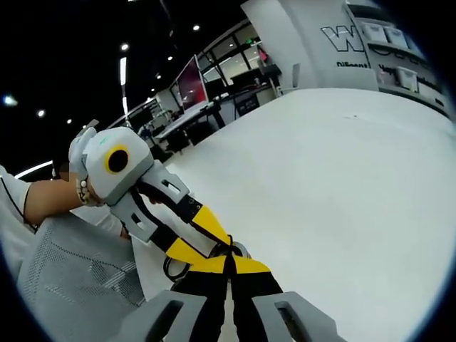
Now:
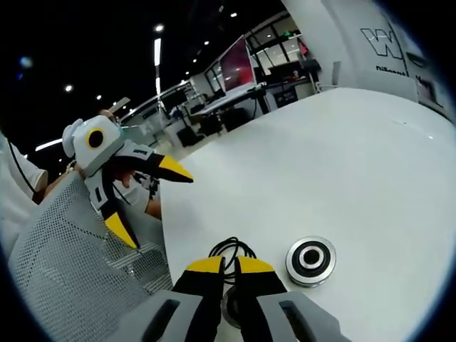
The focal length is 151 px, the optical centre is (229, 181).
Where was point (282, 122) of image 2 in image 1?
[231, 137]
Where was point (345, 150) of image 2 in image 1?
[282, 158]
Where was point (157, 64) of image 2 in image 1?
[123, 83]
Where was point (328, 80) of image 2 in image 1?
[289, 83]
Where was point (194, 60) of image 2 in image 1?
[159, 77]
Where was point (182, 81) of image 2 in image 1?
[148, 98]
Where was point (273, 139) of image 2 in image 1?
[220, 156]
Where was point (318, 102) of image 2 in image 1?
[271, 109]
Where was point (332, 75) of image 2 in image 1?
[292, 78]
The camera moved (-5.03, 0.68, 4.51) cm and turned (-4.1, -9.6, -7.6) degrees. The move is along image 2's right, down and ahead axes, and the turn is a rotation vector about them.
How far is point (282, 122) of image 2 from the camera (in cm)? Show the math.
Same point in image 1: (231, 137)
Lens distortion: too large to triangulate
Depth ~ 39.6 cm
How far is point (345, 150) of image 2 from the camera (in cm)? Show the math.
Same point in image 1: (282, 158)
Lens distortion: too large to triangulate
Depth ~ 19.6 cm
